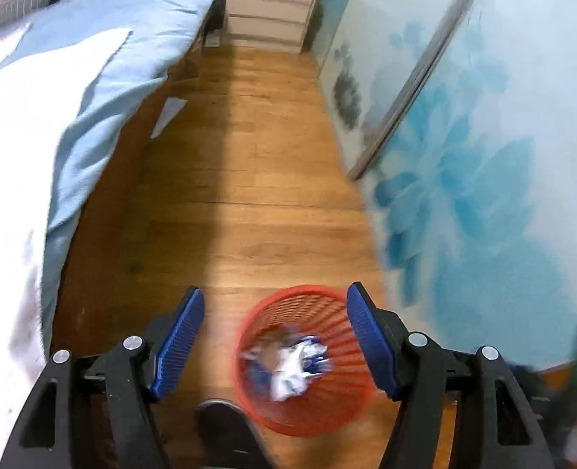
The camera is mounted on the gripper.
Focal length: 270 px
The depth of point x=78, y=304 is 22.6cm.
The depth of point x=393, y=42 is 61.7cm.
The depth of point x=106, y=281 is 31.7cm.
